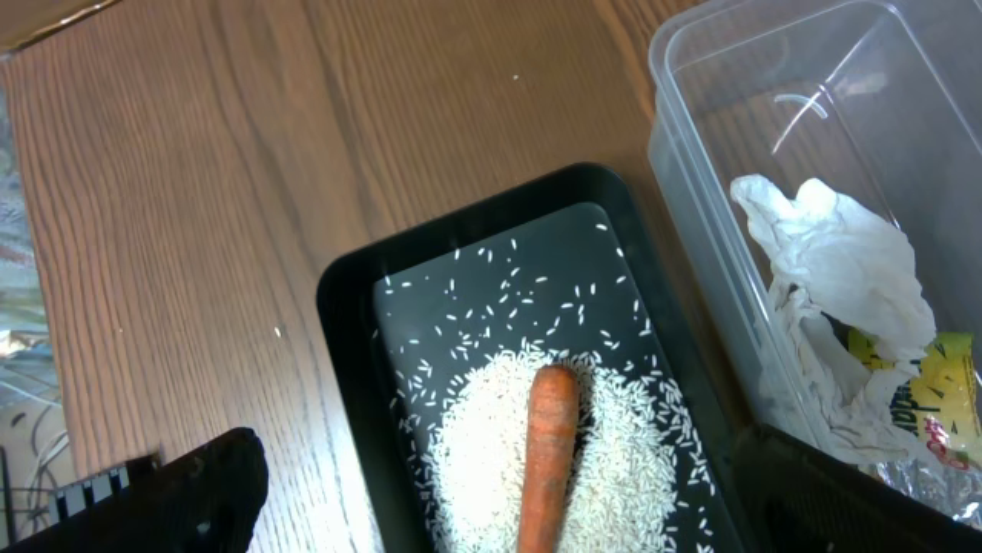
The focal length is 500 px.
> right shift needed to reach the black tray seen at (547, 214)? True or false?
true
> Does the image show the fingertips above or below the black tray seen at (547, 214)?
The fingertips appear below the black tray seen at (547, 214) in the image.
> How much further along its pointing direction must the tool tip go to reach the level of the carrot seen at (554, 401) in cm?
In the gripper's forward direction, the gap from the tips to the carrot seen at (554, 401) measures 13.9 cm.
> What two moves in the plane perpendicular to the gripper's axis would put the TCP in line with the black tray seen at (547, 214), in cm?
The alignment correction needed for the black tray seen at (547, 214) in the gripper frame is 3.3 cm to the right and 2.9 cm down.
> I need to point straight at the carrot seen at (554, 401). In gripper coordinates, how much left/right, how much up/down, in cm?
In the tool frame, pointing the fingers straight at the carrot seen at (554, 401) calls for a shift of 3.2 cm to the right and 10.5 cm down.
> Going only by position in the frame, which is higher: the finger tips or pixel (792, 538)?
In the frame, the finger tips appear higher than pixel (792, 538).
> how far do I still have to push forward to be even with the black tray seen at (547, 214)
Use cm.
The fingertips would draw level with the black tray seen at (547, 214) after a forward move of 22.5 cm.
